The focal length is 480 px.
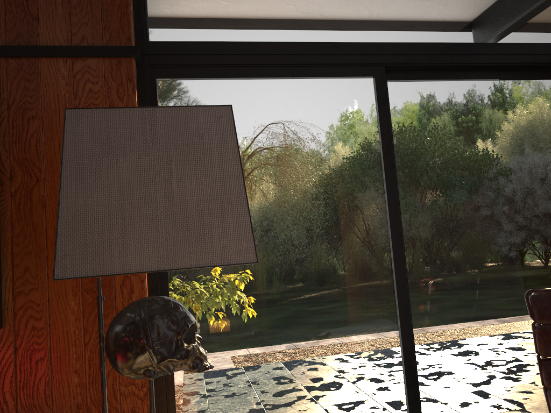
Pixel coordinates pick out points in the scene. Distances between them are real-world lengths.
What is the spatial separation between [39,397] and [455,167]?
79.1 inches

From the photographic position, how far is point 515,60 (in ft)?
7.65

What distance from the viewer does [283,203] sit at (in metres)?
2.06

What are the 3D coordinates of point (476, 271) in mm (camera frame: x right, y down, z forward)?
(945, 308, 2245)

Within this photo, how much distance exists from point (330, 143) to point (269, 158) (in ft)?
0.93

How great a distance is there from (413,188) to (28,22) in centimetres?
177

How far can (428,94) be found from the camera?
2.29 meters

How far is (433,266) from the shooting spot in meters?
2.21

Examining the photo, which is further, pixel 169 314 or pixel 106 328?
pixel 106 328

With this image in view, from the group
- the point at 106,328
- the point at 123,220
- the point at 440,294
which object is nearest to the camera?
the point at 123,220

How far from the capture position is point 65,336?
1.77 m

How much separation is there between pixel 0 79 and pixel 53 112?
0.75 feet

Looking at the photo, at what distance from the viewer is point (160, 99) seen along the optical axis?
2009 millimetres

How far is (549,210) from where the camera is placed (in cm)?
235

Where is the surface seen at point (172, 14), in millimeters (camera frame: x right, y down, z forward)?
(-444, -827, 2058)

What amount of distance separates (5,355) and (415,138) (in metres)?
1.93

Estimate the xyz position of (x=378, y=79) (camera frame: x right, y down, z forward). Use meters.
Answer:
(0.47, -0.58, 2.20)

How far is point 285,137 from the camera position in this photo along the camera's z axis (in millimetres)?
2093

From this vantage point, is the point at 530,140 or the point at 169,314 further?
the point at 530,140

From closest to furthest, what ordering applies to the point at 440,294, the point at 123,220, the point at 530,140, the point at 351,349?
the point at 123,220 < the point at 351,349 < the point at 440,294 < the point at 530,140

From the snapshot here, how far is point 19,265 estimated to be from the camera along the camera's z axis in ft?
5.80

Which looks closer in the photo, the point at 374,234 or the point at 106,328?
the point at 106,328

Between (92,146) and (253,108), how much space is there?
1.36 m
